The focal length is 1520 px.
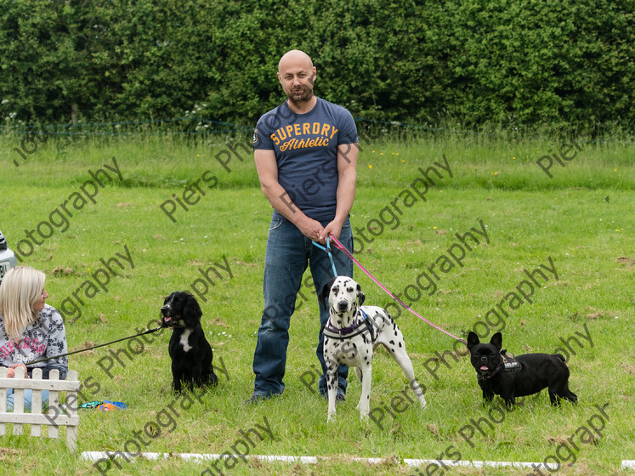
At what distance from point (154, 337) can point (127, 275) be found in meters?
4.51

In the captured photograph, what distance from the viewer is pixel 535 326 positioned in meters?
14.9

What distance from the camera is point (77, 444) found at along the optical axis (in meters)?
9.32

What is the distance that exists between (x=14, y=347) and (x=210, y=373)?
1.79 metres

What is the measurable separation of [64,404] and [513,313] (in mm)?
7534

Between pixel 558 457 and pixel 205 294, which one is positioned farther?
pixel 205 294

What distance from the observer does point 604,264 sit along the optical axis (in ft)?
64.5

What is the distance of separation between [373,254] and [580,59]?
1577 cm

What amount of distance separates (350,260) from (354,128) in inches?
37.2

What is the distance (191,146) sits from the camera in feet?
115

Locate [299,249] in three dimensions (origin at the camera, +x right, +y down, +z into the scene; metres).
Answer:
(-0.13, 0.08, 10.94)

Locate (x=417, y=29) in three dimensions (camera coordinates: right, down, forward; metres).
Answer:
(2.45, -5.10, 37.14)

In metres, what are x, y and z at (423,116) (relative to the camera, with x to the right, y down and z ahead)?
(2.66, -3.05, 38.04)

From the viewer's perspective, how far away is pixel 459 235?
76.2 ft

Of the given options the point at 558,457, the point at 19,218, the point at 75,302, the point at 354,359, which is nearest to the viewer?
the point at 558,457

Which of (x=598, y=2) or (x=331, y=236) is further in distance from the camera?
(x=598, y=2)

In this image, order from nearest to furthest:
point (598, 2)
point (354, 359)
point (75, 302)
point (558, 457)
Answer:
1. point (558, 457)
2. point (354, 359)
3. point (75, 302)
4. point (598, 2)

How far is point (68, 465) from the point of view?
28.6 ft

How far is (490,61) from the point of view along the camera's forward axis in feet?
119

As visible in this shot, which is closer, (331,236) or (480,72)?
(331,236)

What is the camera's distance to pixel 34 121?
38876mm

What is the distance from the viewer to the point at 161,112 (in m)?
38.4

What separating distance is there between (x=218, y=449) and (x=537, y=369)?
253 cm
